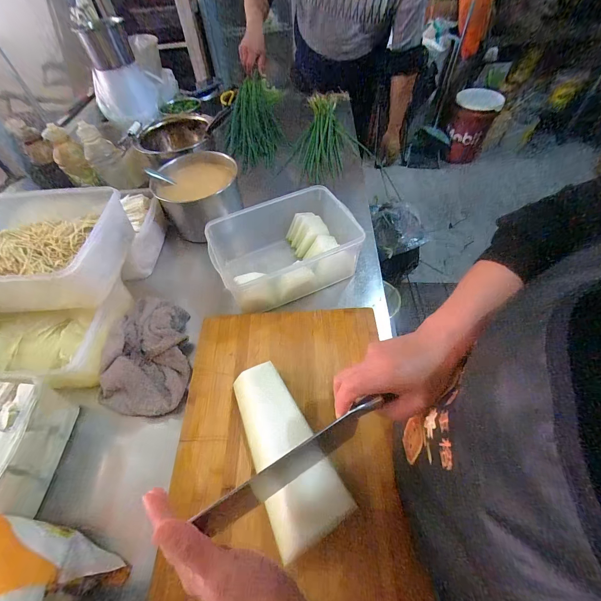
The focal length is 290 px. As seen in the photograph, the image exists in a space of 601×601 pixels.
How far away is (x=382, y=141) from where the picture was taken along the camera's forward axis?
5.311ft

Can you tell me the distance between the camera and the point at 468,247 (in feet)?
5.66

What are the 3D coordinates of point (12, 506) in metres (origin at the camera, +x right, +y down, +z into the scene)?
(-0.363, 0.261, 0.343)

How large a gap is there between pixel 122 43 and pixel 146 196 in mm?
502

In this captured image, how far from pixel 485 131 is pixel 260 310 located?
263.7 cm

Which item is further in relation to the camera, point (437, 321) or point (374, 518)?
point (374, 518)

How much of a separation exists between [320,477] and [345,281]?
0.37 m

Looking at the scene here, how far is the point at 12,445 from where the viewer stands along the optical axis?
0.34m

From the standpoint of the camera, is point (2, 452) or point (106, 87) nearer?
point (2, 452)

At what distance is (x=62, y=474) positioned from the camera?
415 millimetres

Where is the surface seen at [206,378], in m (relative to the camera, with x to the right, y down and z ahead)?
(-0.153, 0.127, 0.459)

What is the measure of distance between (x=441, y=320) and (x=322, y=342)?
22.4 cm

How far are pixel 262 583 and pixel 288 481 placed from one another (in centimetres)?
12.9

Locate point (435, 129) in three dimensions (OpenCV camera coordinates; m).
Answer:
(0.968, -1.228, 2.185)

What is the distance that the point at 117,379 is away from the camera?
1.460ft

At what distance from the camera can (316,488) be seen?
323mm

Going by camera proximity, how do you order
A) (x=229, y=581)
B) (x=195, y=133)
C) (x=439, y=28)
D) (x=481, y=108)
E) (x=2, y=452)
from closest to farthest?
(x=229, y=581) < (x=2, y=452) < (x=195, y=133) < (x=439, y=28) < (x=481, y=108)

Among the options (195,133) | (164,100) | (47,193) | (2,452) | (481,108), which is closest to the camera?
(2,452)

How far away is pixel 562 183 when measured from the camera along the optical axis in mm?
2079

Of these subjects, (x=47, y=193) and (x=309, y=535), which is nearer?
(x=309, y=535)

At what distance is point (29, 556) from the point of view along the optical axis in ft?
0.94

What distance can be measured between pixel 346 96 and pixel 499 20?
1734mm

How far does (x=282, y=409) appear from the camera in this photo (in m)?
0.38
